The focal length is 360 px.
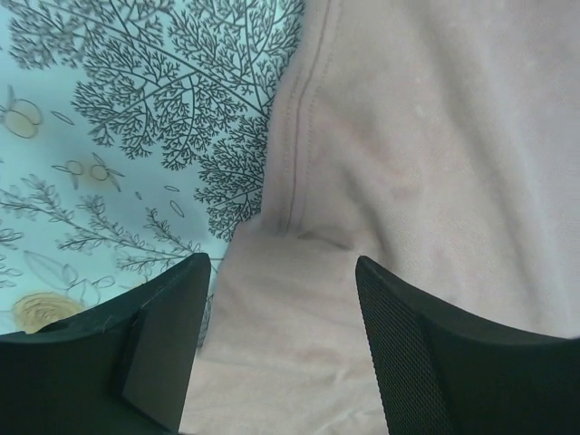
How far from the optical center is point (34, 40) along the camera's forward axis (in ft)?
0.374

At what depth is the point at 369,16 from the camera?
0.117 metres

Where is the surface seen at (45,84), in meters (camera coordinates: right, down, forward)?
(-0.082, -0.047, 0.121)

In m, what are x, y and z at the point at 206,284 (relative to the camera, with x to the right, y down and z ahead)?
(-0.032, 0.026, 0.149)

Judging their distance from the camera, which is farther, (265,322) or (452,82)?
(265,322)

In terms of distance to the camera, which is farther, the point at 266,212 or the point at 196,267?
the point at 266,212

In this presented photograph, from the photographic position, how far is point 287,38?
0.119m

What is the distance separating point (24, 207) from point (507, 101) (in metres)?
0.198

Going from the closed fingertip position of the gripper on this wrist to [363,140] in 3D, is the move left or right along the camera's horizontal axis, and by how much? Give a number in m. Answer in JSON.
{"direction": "right", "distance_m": 0.033}

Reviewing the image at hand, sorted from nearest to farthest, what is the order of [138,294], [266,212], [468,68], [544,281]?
1. [138,294]
2. [468,68]
3. [266,212]
4. [544,281]

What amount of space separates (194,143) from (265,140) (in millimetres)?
27

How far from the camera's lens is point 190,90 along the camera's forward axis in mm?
125

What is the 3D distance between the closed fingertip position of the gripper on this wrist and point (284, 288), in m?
0.033

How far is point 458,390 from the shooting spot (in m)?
0.062

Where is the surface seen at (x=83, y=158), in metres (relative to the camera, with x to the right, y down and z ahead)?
(-0.077, -0.024, 0.136)

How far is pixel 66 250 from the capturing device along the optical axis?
15.8 centimetres

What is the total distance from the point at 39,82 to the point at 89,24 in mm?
28

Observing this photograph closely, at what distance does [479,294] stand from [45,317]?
228 mm

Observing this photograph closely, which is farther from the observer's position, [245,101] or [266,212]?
[266,212]

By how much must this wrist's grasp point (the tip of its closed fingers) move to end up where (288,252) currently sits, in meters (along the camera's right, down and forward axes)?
(0.004, -0.003, 0.018)

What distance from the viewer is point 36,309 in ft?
0.578

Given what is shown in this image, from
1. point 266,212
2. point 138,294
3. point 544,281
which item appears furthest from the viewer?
point 544,281

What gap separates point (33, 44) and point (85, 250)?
3.31 inches

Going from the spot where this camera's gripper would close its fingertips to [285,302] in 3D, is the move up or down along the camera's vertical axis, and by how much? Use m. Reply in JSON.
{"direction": "down", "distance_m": 0.024}

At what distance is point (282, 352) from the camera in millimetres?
198

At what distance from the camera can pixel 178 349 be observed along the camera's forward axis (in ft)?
0.361

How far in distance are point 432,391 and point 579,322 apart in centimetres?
19.2
